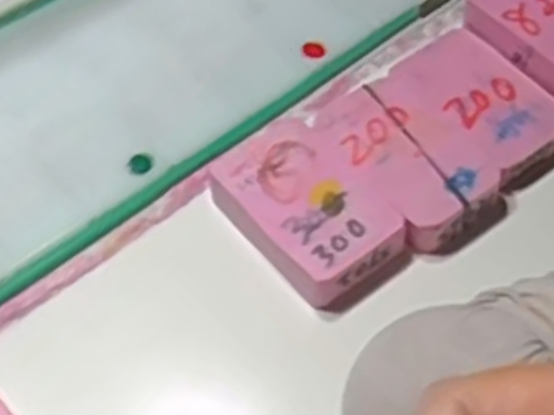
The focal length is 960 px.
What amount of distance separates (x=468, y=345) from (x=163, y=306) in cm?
12.2

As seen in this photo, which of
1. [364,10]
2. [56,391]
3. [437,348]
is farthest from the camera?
[364,10]

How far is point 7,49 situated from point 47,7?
32mm

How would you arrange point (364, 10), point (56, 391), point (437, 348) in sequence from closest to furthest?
1. point (437, 348)
2. point (56, 391)
3. point (364, 10)

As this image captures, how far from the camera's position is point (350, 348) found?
1.109 feet

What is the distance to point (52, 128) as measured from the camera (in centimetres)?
38.8

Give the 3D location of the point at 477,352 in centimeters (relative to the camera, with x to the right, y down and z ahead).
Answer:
(5.7, 4.1, 27.3)

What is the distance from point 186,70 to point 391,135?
0.095 meters

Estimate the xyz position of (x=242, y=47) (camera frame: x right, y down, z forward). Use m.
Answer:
(-0.015, -0.070, 0.415)

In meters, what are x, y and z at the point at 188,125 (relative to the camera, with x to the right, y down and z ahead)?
(-0.036, -0.034, 0.391)

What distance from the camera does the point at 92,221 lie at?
1.205 ft

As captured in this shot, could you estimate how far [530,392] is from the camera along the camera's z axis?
21.6 cm

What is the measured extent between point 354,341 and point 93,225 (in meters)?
0.107

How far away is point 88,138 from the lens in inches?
15.18

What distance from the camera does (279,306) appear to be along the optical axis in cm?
35.0

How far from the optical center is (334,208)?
13.85 inches

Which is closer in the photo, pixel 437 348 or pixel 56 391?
pixel 437 348

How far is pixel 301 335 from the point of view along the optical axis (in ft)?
1.124

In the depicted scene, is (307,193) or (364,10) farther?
(364,10)

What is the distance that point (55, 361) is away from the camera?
337mm

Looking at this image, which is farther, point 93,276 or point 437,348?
point 93,276

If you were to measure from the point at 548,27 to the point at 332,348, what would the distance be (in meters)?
0.165

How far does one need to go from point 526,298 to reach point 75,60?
0.710 feet
